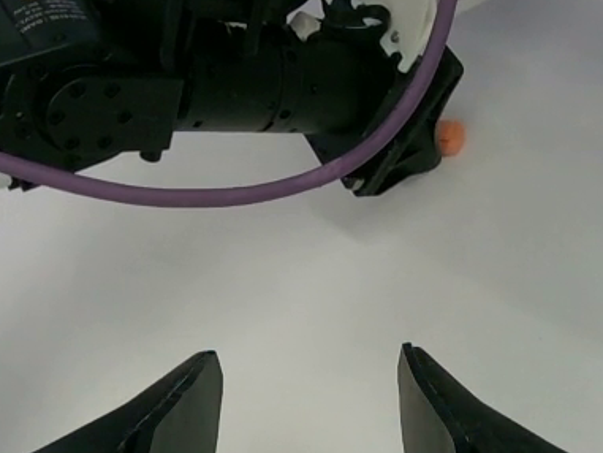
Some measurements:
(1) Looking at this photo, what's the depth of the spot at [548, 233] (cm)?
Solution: Around 38.6 cm
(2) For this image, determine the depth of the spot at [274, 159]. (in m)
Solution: Around 0.508 m
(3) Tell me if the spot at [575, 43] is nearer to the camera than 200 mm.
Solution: No
